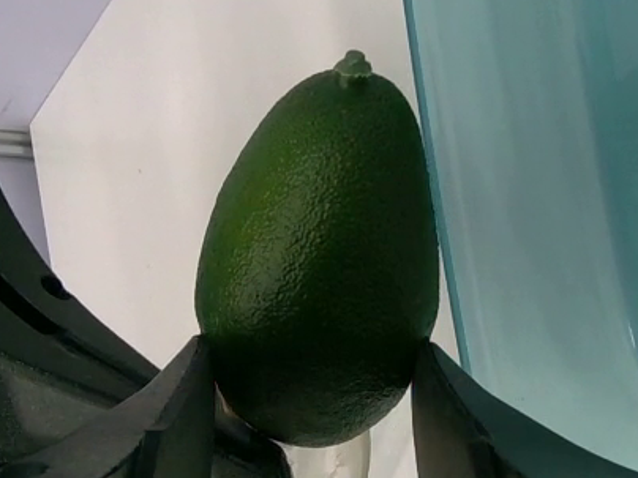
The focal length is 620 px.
[request] How far does the spot at pixel <166, 183> lie from the point of view of this shot?
[reply] 0.563 m
[request] Depth order question: does the spot at pixel <166, 63> come after the spot at pixel <177, 390> going away from the camera? (Y/N)
[reply] Y
[request] Relative to the camera, is the spot at pixel <515, 27> nearer than the spot at pixel <376, 420>? (Y/N)
[reply] N
[request] Compute the norm of the vector from the spot at pixel <166, 63> to the spot at pixel <166, 183>.
[reply] 0.106 m
[request] The spot at pixel <416, 298> and the spot at pixel <536, 335>: how much farther off is the second one?
[reply] 0.168 m
